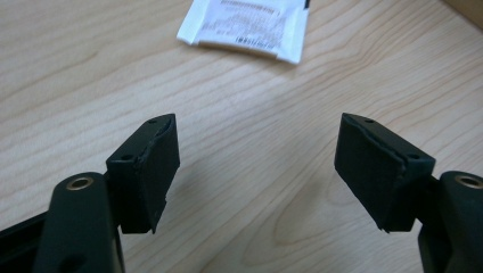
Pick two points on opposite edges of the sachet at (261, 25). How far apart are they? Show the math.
Real span ~ 6.9 cm
Opposite edges: (187, 13), (304, 32)
Span in pixels = sqrt((304 - 187)**2 + (32 - 13)**2) = 119 px
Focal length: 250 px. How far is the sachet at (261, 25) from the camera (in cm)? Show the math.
Distance from the camera = focal length * real span / span in pixels = 250 * 6.9 / 119 = 14.5 cm
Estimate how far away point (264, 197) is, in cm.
11.1
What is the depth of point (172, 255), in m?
0.101
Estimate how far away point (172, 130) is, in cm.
9.2
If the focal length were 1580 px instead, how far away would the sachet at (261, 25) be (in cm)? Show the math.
Distance from the camera = focal length * real span / span in pixels = 1580 * 6.9 / 119 = 91.6 cm
